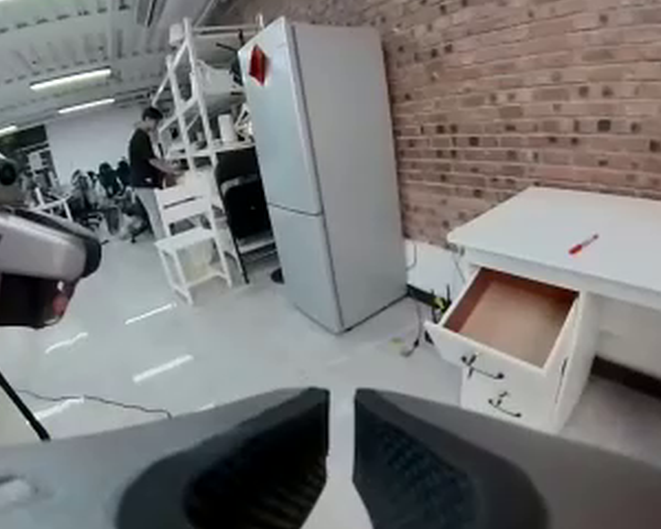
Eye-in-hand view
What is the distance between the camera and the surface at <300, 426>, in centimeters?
I'd say 9.8 centimeters.
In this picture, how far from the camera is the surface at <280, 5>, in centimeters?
Roughly 206.8 centimeters.
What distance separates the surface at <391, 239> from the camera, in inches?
Close to 72.1 inches.
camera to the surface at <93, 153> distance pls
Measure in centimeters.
About 489.4 centimeters.
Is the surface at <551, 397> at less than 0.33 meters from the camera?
No
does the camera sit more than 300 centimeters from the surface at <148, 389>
No
